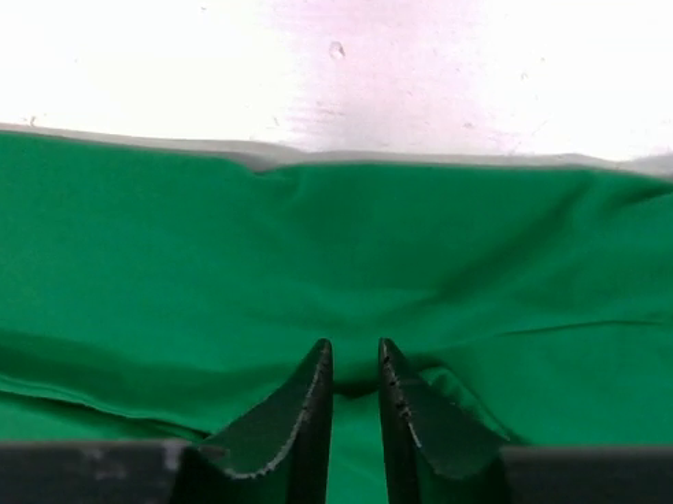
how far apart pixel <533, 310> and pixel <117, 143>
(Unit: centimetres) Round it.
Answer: roughly 14 centimeters
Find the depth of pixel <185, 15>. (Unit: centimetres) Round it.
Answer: About 15 centimeters.
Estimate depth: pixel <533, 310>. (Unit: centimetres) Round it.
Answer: The depth is 17 centimeters.
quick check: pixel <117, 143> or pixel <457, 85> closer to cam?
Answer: Pixel <457, 85> is closer to the camera.
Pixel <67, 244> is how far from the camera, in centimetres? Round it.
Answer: It's about 19 centimeters away.
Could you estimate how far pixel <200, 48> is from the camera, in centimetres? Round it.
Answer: Roughly 15 centimeters.
